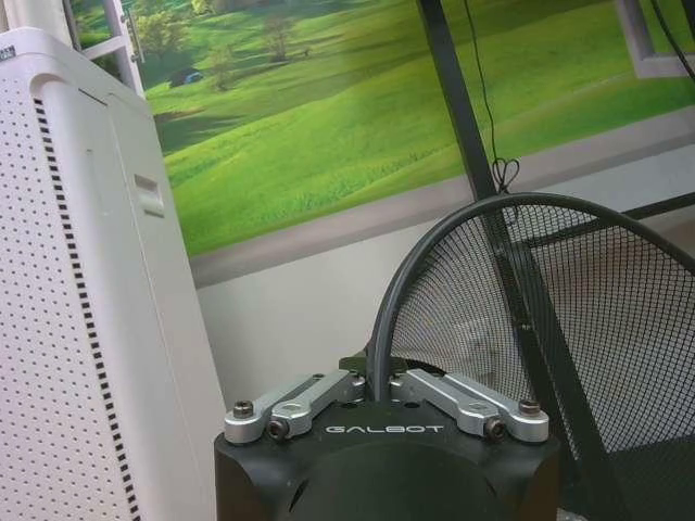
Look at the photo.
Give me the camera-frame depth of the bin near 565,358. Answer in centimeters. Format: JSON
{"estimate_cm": 71.4}
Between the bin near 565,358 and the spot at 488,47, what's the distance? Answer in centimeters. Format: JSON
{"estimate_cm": 74.4}
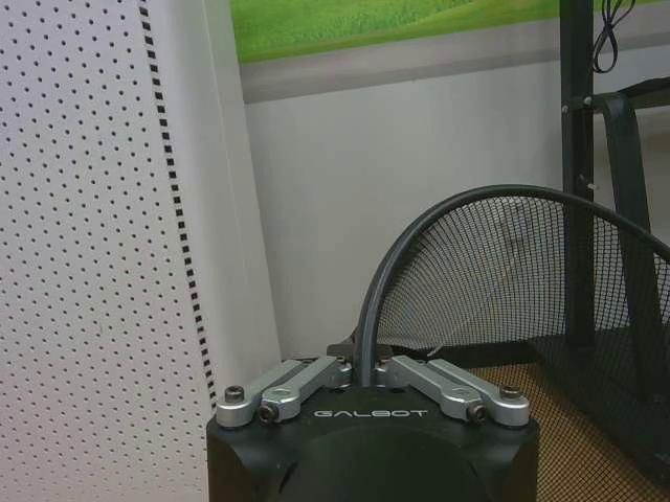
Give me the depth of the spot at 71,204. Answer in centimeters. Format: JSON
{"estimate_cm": 45.9}
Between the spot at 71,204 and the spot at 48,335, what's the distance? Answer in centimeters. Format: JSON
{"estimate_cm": 16.5}
